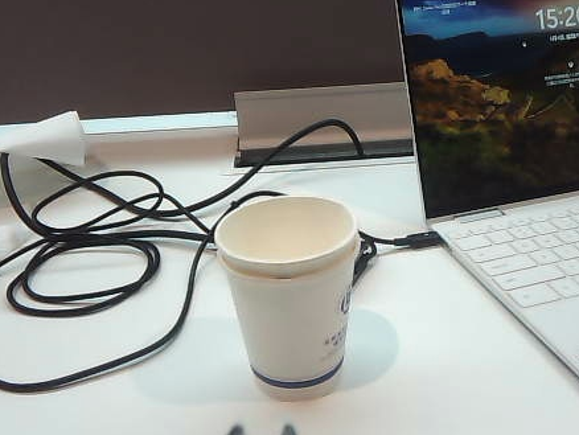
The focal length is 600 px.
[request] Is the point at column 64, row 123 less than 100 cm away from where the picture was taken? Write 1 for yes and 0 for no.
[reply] 1
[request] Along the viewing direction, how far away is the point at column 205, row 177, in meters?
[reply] 0.608 m.
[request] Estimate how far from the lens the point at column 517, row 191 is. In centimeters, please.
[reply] 49.5 cm.
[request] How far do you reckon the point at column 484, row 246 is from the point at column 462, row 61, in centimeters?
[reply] 15.3 cm.
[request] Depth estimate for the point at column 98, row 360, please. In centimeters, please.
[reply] 37.0 cm.
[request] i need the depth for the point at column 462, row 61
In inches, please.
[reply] 18.8 in.
